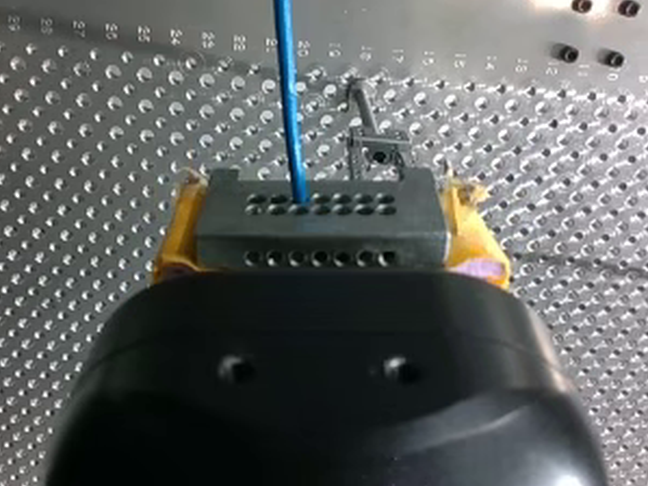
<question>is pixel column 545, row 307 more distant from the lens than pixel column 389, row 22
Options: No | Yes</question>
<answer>Yes</answer>
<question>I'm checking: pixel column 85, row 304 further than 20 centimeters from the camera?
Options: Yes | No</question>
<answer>Yes</answer>
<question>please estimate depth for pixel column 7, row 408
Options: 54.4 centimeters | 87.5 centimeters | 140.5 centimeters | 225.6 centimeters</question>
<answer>54.4 centimeters</answer>
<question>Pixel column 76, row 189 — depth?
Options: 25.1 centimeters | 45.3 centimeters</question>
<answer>45.3 centimeters</answer>
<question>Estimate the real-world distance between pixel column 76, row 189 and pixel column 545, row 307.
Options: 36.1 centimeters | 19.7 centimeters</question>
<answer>36.1 centimeters</answer>
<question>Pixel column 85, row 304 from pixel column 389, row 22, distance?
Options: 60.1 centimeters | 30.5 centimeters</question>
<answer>30.5 centimeters</answer>
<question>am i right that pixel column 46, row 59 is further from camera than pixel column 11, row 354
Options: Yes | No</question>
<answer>No</answer>
